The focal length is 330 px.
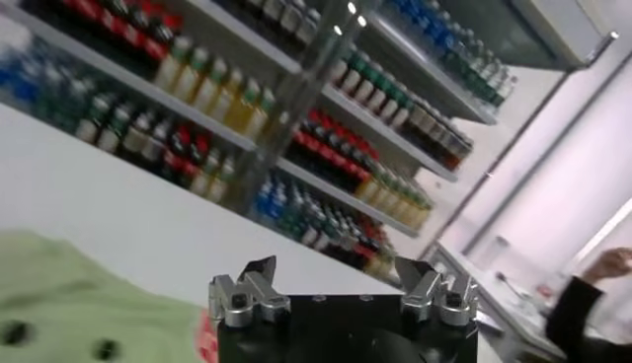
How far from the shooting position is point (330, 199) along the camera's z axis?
1790mm

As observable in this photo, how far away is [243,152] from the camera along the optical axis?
1.52m

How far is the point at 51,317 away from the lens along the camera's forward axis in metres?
0.24

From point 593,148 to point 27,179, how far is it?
3631 millimetres

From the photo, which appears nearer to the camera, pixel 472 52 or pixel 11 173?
pixel 11 173

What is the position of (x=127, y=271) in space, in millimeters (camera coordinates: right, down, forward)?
(-186, 84, 320)

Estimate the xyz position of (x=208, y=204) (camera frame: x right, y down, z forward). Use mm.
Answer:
(-173, 29, 525)

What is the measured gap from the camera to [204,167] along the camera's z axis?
133.8cm

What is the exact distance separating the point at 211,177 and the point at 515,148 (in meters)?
2.49

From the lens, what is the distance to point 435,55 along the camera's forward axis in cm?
148.5

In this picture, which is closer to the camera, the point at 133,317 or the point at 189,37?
the point at 133,317

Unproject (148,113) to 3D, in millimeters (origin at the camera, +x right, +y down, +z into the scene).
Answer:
(-693, -301, 1340)

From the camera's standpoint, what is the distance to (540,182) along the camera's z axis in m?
2.82

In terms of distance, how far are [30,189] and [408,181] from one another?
158.2 centimetres

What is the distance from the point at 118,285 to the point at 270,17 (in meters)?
1.18

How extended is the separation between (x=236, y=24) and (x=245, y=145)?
0.44 meters

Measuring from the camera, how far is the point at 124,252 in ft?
1.11

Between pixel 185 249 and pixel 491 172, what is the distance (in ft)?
5.05

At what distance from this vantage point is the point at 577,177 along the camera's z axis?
2.84 metres

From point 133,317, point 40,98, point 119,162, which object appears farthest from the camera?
point 40,98

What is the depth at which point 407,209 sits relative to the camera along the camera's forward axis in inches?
65.67

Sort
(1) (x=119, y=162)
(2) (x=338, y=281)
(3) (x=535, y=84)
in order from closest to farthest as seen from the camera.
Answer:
(1) (x=119, y=162) → (2) (x=338, y=281) → (3) (x=535, y=84)

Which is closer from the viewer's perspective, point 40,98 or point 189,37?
point 40,98
